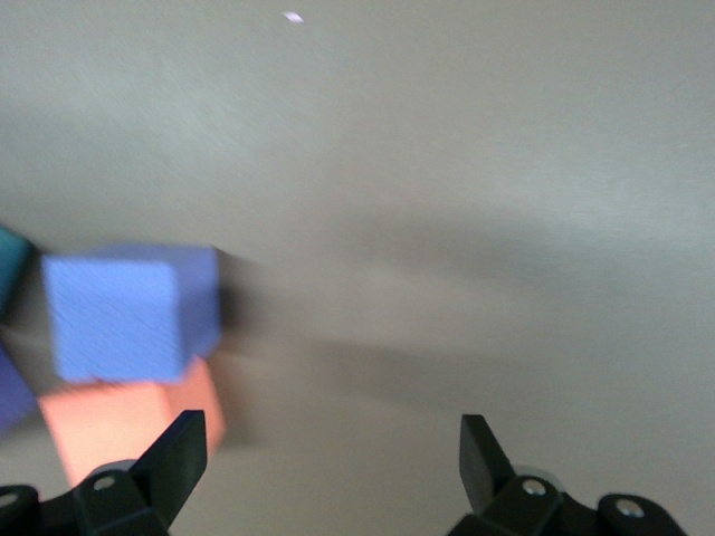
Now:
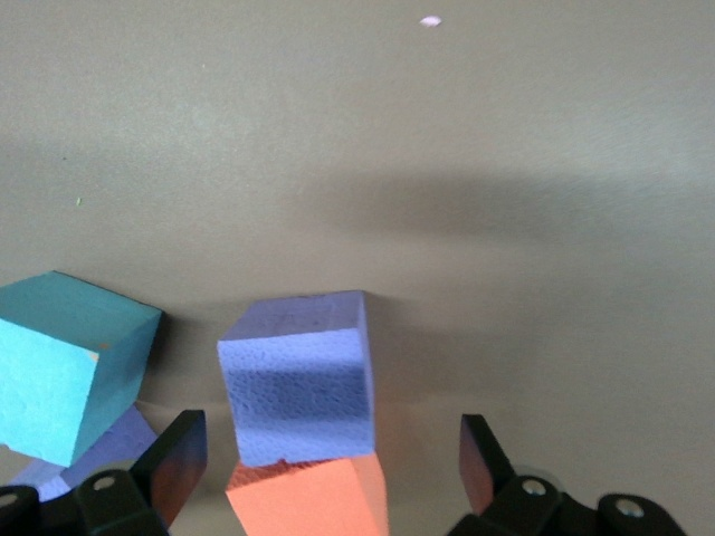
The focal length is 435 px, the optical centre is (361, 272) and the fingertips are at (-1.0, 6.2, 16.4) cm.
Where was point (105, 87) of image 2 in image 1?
out of view
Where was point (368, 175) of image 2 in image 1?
[232, 144]
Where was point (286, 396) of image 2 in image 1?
[105, 319]
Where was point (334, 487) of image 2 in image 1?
[142, 408]
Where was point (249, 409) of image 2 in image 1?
[71, 326]
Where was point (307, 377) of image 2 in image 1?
[125, 303]
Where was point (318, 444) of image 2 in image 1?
[129, 366]
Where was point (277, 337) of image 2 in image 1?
[103, 265]
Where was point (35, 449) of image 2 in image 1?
out of view
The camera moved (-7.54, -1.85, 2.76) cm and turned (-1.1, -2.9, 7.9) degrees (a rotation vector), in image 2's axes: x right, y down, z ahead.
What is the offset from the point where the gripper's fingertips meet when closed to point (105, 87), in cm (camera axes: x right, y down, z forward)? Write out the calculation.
Match in image 1: out of view, so can't triangulate
Depth ≈ 20.8 cm
Right of the camera ≈ -12.4 cm
Down from the camera ≈ -9.0 cm
From the fingertips = (right, down, depth) - fingertips = (-12.4, -9.0, 20.8) - (-1.0, 6.2, 16.4) = (-11.4, -15.2, 4.4) cm
Is that point where the fingertips would close? no
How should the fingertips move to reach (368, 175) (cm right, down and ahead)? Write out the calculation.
Match in image 1: (232, 144)
Lens distortion: small
Without the rotation = (232, 144) rotated by (1.1, 2.9, -7.9) degrees = (238, 154)
Disparity in x = 238 - 368 = -130 px
Pixels from centre = 238 - 361 = -123 px
Depth = (focal length × move right - pixels from centre × move ahead) / disparity = (435 × (-7.54) - (-123) × 2.76) / (-130) = (-3279.9 - (-339.48)) / (-130) = -2940.42 / (-130) = 22.6 cm
Right of the camera = (x - centre x) × depth / focal length = (368 - 361) × 22.6 / 435 = 0.4 cm
Down from the camera = (y - centre y) × depth / focal length = (175 - 272) × 22.6 / 435 = -5.0 cm
From the fingertips = (right, down, depth) - fingertips = (0.4, -5.0, 22.6) - (-1.0, 6.2, 16.4) = (1.4, -11.2, 6.2) cm
Is that point where the fingertips would close? no
